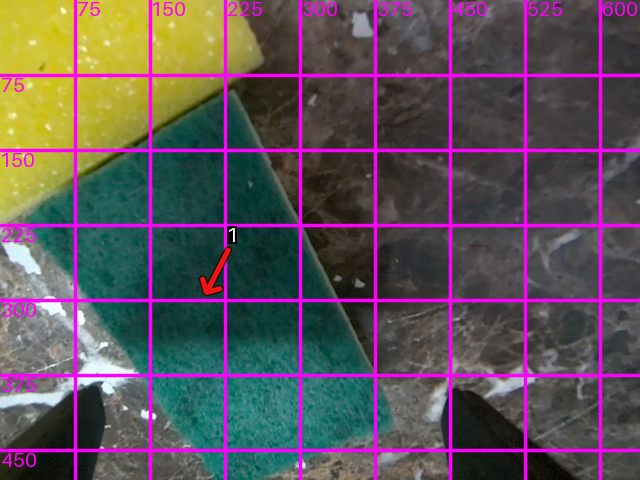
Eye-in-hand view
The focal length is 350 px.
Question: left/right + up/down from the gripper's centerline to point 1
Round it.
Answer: left by 2 centimeters, up by 2 centimeters

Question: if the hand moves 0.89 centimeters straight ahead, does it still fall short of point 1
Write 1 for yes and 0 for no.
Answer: 1

